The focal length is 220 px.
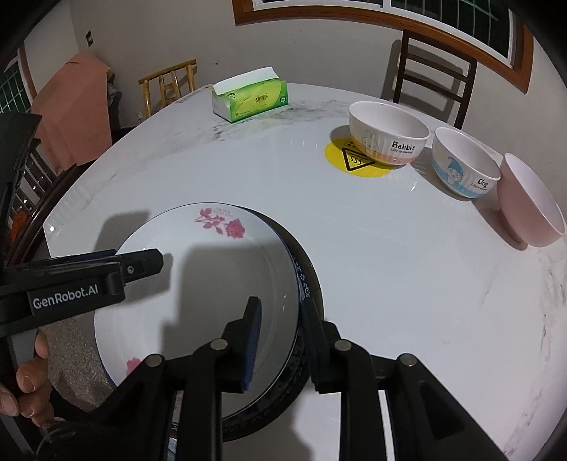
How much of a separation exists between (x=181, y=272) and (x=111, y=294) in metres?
0.101

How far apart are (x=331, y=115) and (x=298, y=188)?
22.6cm

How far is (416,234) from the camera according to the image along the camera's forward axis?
19.5 centimetres

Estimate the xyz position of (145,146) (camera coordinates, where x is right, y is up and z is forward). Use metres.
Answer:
(-0.282, 0.208, 0.361)

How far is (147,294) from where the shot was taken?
0.533ft

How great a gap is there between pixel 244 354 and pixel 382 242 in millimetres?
170

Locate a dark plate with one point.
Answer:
[315,294]

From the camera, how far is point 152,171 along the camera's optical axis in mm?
298

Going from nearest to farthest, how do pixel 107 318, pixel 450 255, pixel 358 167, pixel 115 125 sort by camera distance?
pixel 107 318
pixel 450 255
pixel 358 167
pixel 115 125

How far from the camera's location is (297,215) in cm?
21.8

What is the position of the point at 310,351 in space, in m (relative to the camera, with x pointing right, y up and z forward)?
(0.012, -0.043, 0.079)

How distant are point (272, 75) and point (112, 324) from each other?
0.471 meters

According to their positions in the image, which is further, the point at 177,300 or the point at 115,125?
the point at 115,125

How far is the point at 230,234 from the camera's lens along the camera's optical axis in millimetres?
178

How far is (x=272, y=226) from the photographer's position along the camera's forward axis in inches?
6.29

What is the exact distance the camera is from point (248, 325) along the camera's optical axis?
9.0 centimetres

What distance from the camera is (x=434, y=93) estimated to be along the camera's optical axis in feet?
2.092

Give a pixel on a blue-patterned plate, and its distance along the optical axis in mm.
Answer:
(301, 280), 132 mm

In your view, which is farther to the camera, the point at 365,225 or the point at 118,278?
the point at 365,225
